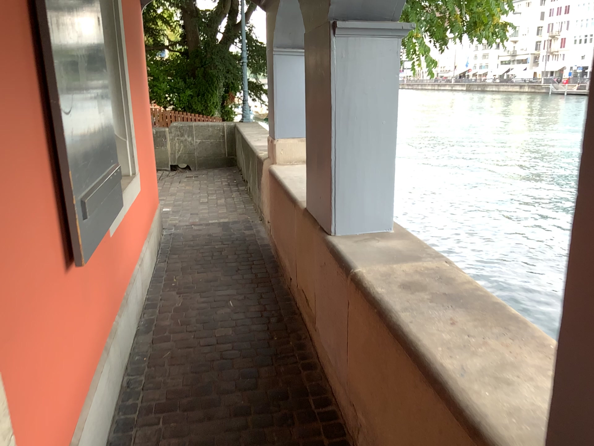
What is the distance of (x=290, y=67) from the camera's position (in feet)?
13.4

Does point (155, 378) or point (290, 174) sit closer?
point (155, 378)

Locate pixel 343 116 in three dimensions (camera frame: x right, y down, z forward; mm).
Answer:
(224, -466, 2160)

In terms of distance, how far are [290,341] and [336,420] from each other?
0.69 metres

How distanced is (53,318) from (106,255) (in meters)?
0.84

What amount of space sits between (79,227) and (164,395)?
41.9 inches

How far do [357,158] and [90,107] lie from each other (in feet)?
3.76

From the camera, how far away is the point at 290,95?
413cm

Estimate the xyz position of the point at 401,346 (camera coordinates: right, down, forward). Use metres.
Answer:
(0.31, 0.35, 1.42)

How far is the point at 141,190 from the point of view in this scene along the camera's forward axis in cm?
368

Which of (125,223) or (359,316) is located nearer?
(359,316)

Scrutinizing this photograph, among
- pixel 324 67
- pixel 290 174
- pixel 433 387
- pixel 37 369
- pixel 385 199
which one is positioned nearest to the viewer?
pixel 433 387

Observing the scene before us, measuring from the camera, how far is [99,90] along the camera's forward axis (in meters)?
2.20

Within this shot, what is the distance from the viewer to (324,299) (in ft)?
7.67

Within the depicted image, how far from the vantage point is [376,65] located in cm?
213

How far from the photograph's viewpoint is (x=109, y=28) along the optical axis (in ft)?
9.73

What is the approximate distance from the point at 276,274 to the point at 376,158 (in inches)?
69.3

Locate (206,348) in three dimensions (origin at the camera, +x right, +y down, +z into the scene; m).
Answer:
(-0.48, 0.70, 2.76)

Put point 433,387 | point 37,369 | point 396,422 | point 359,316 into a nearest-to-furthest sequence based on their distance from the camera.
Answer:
1. point 433,387
2. point 37,369
3. point 396,422
4. point 359,316

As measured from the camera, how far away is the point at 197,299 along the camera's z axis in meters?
3.39

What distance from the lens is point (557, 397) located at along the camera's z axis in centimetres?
80

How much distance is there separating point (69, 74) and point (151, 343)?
5.36ft
